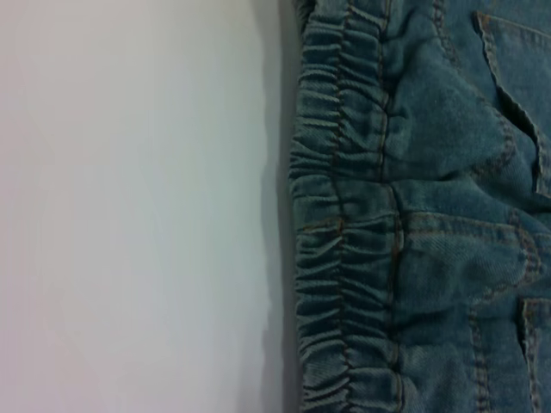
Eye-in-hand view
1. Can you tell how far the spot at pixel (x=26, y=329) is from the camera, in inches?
5.9 in
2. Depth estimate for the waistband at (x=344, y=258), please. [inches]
8.1 in
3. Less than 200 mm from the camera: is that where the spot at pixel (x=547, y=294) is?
no
